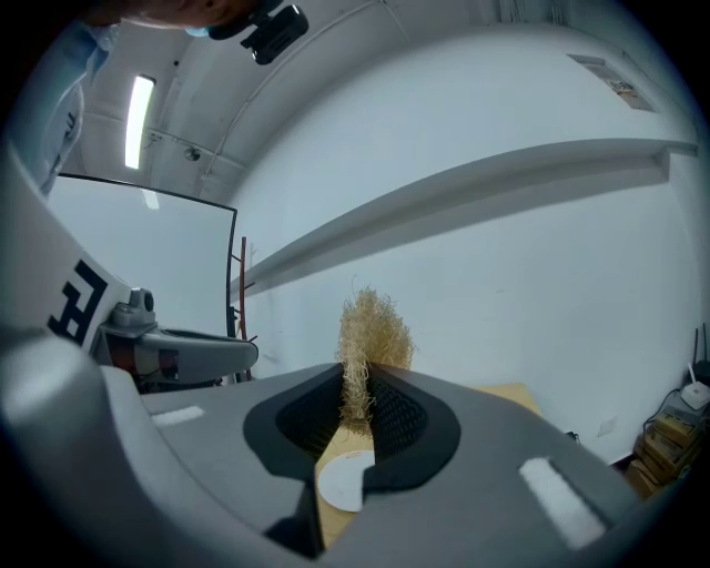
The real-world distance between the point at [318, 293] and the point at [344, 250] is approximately 28 cm.
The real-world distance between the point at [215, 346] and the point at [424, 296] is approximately 62 cm.
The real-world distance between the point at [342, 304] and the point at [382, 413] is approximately 75 cm.
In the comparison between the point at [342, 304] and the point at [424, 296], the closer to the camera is the point at [424, 296].
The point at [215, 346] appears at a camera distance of 10 cm.
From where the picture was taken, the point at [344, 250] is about 85 cm away.
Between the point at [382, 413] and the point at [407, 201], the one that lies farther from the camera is the point at [407, 201].
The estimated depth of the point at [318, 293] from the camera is 93 cm.
